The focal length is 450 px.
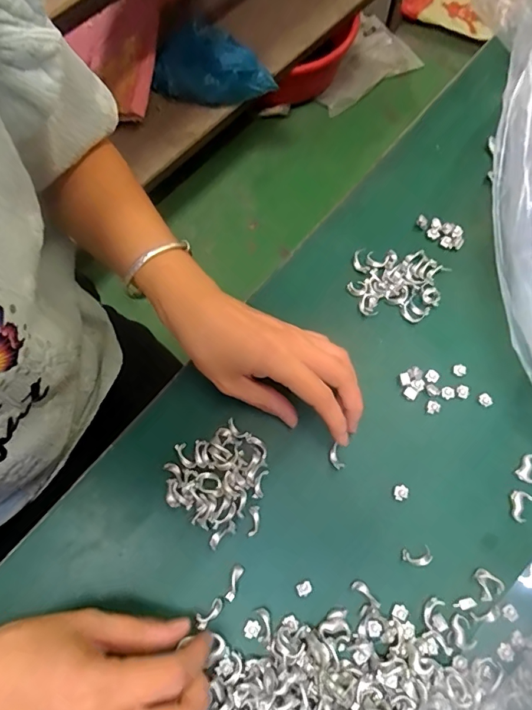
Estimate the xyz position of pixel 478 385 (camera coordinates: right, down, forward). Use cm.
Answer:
(15.6, 2.2, 32.8)

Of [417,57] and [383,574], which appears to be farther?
[417,57]

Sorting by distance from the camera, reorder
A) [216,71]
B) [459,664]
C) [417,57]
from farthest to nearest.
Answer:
[417,57] > [216,71] > [459,664]

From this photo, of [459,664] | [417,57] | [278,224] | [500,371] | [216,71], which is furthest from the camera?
[417,57]

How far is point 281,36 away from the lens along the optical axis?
1244mm

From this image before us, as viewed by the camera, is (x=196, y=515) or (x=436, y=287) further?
(x=436, y=287)

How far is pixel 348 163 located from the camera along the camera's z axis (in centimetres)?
129.4

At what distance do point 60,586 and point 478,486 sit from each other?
11.24 inches

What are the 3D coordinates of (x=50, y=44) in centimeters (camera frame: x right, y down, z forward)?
(-11.1, -16.0, 22.9)

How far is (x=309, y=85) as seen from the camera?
52.03 inches

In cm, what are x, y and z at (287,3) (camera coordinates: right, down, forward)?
(6.0, -97.8, 124.3)

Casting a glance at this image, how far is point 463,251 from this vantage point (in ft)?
1.193

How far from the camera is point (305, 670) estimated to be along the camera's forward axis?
26.6 centimetres

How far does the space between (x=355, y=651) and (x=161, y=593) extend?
126 mm

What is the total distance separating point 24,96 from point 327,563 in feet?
1.079

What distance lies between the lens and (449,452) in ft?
1.041

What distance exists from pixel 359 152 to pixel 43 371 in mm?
1246

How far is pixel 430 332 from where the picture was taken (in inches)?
13.51

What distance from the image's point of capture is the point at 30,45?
0.224 meters

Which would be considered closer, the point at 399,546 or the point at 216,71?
the point at 399,546

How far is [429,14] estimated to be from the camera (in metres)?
1.441

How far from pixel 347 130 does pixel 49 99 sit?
1.258 m

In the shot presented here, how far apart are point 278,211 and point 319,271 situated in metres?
0.932
